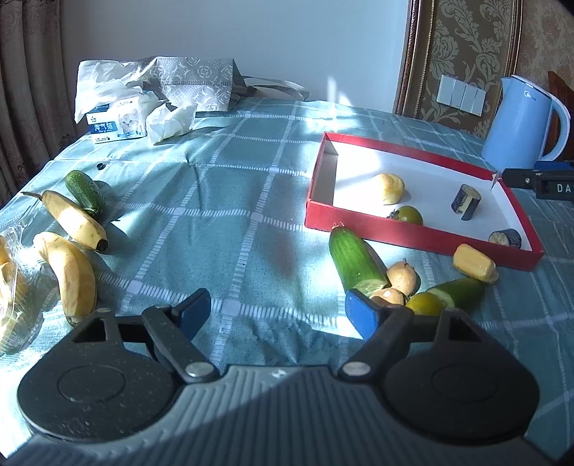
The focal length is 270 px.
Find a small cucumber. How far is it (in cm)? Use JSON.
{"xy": [357, 269], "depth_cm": 19.7}
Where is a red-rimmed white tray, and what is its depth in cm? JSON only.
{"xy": [347, 161], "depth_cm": 38.1}
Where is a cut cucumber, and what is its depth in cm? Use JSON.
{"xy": [463, 293], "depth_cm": 17.8}
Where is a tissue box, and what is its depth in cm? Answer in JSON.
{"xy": [118, 120], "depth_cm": 40.5}
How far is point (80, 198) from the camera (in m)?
0.261
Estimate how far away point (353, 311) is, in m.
0.126
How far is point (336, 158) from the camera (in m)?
0.383
